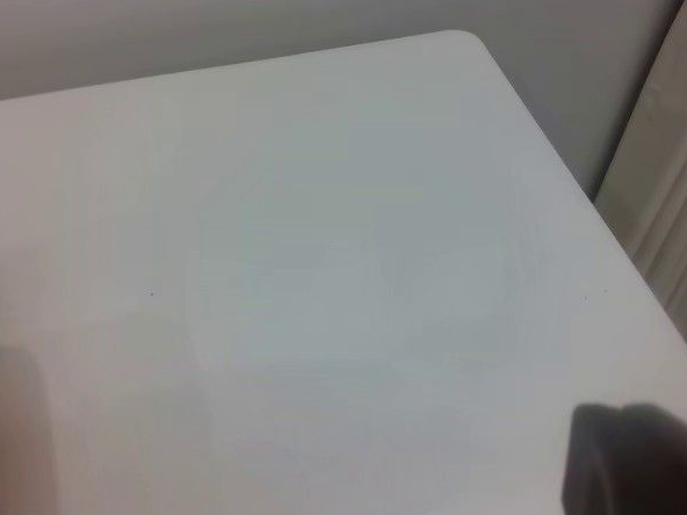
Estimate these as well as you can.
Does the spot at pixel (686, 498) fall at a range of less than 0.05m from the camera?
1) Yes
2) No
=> 2)
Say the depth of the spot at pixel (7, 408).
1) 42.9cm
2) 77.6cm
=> 1)
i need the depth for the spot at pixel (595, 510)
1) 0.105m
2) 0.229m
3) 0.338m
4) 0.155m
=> 1)
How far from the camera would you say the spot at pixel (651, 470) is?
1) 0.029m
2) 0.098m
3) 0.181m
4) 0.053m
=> 2)
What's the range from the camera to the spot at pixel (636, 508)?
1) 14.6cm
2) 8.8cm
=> 2)
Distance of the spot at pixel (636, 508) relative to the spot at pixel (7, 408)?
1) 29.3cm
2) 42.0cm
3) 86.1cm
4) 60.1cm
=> 2)
